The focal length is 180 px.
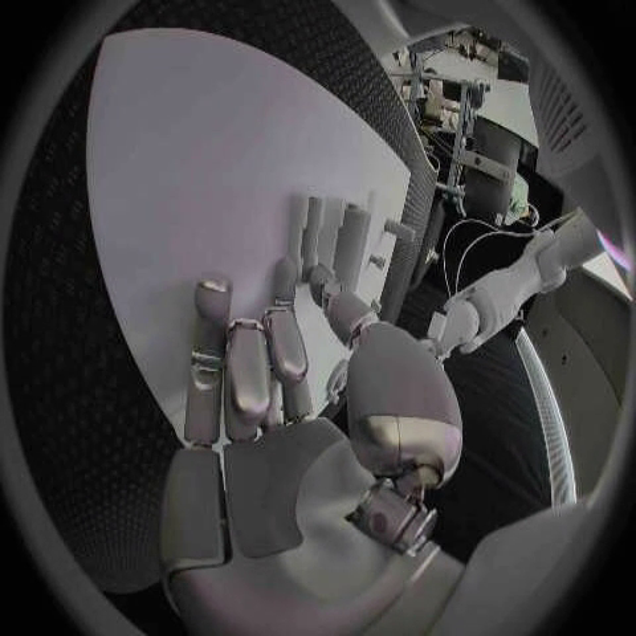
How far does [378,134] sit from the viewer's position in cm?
14.9

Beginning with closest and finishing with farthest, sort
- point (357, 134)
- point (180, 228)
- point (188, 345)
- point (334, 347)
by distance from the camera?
point (180, 228) < point (188, 345) < point (357, 134) < point (334, 347)

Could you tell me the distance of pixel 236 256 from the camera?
96 mm

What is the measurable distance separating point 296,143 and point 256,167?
0.032 meters

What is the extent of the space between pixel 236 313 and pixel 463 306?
40.2 centimetres

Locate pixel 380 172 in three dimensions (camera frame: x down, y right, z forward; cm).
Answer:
(-13.8, 8.0, 17.8)

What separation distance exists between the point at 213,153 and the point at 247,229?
0.039 m

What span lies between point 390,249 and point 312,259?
234 mm

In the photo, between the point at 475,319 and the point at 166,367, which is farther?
the point at 475,319

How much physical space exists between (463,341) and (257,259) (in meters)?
0.389

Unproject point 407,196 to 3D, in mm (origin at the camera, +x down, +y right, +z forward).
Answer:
(-189, 183, 291)

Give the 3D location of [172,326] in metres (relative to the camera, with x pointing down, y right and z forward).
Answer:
(0.004, -0.076, 0.080)

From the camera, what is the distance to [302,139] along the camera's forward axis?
9.4cm

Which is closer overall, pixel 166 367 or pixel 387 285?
pixel 166 367

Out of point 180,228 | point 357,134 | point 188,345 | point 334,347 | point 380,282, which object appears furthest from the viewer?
point 380,282

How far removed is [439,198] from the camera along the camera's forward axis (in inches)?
42.07

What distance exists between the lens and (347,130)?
11.7 cm

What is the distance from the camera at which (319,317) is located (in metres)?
0.197

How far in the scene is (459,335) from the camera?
0.294 meters

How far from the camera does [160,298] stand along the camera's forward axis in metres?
0.070

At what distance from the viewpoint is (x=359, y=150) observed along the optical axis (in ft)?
0.449

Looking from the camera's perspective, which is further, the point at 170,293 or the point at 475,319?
the point at 475,319

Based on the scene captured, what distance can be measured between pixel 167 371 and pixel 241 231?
0.264 ft
